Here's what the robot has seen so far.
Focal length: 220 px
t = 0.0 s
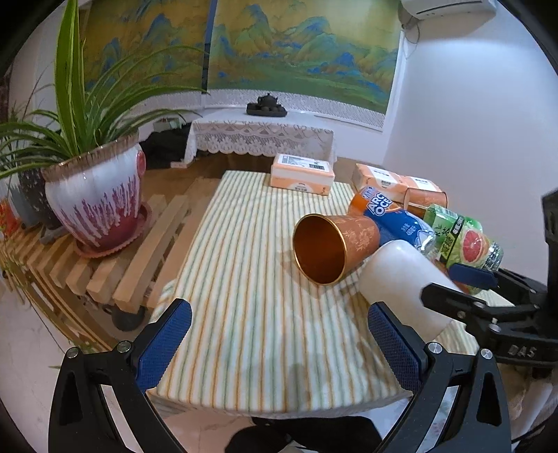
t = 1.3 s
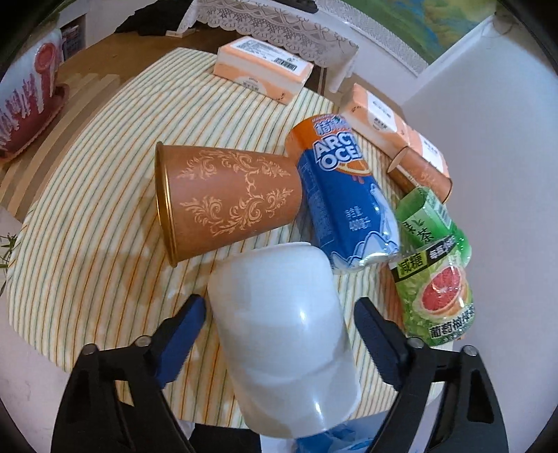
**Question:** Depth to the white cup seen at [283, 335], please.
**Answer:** 0.084 m

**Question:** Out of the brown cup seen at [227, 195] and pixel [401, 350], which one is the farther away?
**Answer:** the brown cup seen at [227, 195]

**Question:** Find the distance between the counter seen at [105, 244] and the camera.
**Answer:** 0.118 m

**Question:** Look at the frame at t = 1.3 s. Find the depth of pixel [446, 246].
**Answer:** 0.153 m

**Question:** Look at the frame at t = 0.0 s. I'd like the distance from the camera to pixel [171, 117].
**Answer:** 1.395 m

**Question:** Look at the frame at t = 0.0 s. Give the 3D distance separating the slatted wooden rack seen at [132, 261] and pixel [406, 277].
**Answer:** 0.319 m

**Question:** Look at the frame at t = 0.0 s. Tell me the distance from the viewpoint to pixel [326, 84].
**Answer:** 1.324 m

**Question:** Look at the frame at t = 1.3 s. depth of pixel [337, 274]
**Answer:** 0.188 m

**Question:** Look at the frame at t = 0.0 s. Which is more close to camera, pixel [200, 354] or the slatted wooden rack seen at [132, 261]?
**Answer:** pixel [200, 354]

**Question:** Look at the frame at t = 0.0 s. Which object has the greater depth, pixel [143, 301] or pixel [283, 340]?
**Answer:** pixel [143, 301]

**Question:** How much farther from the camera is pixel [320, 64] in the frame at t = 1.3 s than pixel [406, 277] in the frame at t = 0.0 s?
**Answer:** 0.515 m

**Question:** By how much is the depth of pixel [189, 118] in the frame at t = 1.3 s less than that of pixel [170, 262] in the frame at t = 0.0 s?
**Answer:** 0.074 m

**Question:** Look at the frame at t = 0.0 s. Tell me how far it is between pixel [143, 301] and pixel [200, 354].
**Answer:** 0.122 m

